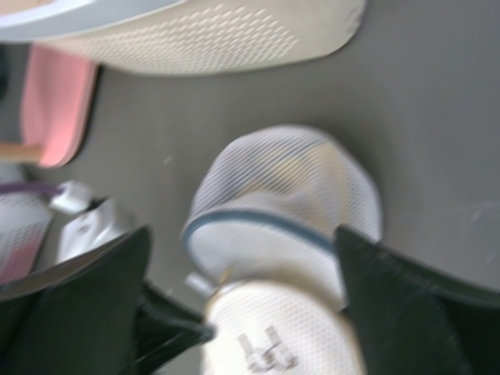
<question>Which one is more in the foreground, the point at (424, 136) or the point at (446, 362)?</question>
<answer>The point at (446, 362)</answer>
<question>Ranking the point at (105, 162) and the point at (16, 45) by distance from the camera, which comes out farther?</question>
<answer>The point at (16, 45)</answer>
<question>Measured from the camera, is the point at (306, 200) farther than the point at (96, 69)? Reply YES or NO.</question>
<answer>NO</answer>
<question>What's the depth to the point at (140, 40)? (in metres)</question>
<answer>About 0.261 m</answer>
